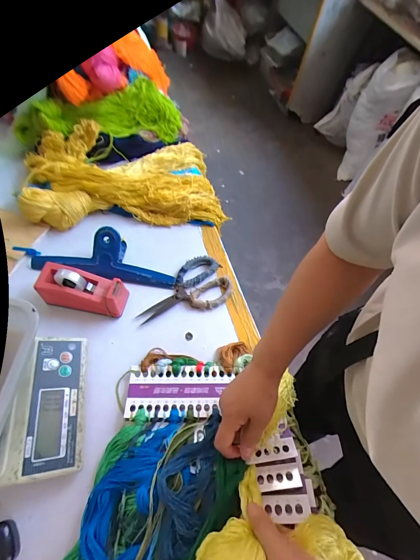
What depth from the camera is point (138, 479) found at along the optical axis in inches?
15.87

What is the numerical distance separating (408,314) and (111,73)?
2.715 feet

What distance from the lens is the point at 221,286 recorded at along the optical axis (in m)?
0.615

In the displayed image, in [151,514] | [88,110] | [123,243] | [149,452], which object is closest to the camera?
[151,514]

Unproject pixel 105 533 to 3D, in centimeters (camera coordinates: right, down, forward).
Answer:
(-14.1, 34.1, 38.5)

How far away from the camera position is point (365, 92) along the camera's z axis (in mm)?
1788

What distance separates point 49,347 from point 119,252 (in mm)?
227

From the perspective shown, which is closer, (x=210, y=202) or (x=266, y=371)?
(x=266, y=371)

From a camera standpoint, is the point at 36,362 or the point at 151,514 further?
the point at 36,362

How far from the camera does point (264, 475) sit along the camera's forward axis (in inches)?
16.13

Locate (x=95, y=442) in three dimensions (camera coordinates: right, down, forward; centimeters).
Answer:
(-19.0, 27.1, 47.8)

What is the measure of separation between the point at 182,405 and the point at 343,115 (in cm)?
244.0

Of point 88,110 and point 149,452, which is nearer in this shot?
point 149,452

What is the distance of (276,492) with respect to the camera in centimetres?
39.4

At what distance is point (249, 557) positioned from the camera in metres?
0.294

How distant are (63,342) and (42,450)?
160mm

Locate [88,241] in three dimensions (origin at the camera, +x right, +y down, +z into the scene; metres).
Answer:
(-0.274, -0.086, 0.647)

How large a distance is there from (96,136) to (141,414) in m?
0.666

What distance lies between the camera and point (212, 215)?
0.703 m

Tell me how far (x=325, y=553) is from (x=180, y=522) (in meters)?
0.173

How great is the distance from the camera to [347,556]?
12.60 inches

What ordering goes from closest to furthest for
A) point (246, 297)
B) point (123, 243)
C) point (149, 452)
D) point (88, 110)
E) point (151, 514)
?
point (151, 514) → point (149, 452) → point (123, 243) → point (88, 110) → point (246, 297)

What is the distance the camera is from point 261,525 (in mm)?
327
